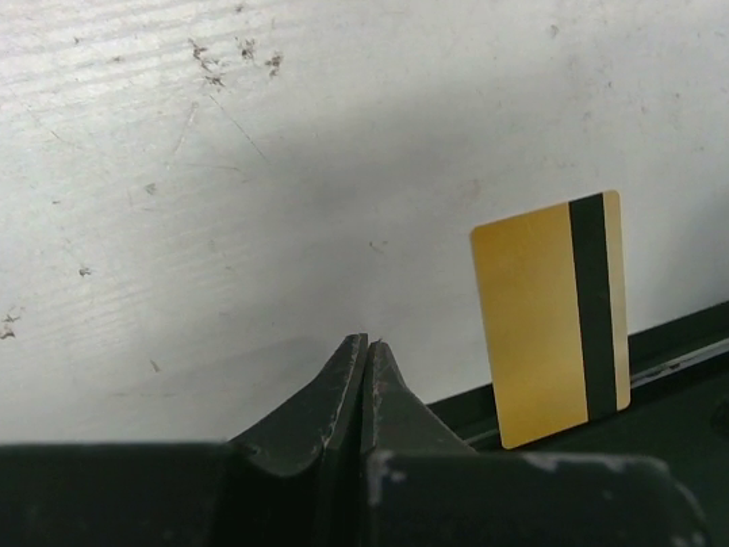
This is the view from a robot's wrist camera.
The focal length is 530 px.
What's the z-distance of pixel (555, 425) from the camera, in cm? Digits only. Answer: 19.3
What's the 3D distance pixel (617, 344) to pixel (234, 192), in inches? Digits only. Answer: 5.6
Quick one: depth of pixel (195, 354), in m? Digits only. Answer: 0.158
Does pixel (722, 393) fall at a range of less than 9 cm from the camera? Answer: nope
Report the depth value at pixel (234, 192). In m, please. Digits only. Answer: 0.149
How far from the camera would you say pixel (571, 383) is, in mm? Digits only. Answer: 190
